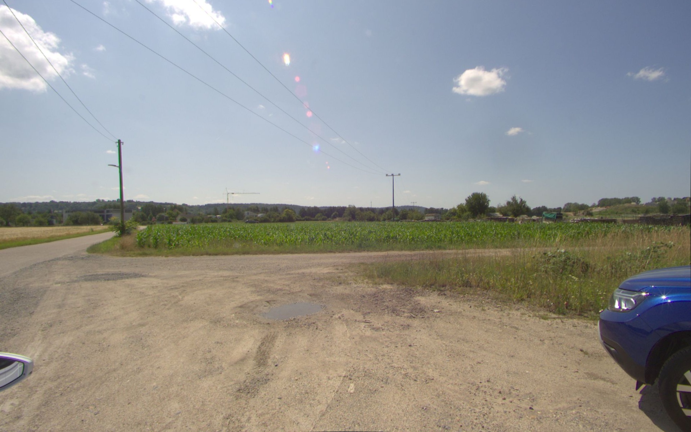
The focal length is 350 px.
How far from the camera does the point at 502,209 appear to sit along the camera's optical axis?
77471mm

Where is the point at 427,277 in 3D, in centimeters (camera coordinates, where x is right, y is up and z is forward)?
(185, -120, 801)

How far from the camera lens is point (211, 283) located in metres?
8.39

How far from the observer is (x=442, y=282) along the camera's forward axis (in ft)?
24.8

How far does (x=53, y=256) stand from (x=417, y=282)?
1549 cm

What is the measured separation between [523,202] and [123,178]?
75950 millimetres

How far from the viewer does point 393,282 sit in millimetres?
8469

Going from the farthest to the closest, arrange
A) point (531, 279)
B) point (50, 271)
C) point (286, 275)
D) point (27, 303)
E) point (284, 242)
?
point (284, 242)
point (50, 271)
point (286, 275)
point (531, 279)
point (27, 303)

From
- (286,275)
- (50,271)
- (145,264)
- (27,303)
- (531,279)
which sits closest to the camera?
(27,303)

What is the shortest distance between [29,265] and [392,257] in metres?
12.7

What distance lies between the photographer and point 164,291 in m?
7.67

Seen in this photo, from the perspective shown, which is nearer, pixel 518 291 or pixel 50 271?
pixel 518 291

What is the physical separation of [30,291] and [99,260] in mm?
6566

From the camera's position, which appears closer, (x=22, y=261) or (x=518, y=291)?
(x=518, y=291)

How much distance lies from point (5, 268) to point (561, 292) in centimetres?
1559

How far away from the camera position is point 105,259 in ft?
45.3

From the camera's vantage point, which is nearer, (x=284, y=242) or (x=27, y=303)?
(x=27, y=303)

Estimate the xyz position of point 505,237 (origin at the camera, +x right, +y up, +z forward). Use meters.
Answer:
(8.48, -0.78, 18.80)

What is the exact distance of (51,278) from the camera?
9.20 metres

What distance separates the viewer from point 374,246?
54.0ft

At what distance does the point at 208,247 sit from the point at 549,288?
553 inches

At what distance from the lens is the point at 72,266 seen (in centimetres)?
1161

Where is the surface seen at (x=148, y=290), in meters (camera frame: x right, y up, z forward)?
(-4.34, -1.43, 7.75)
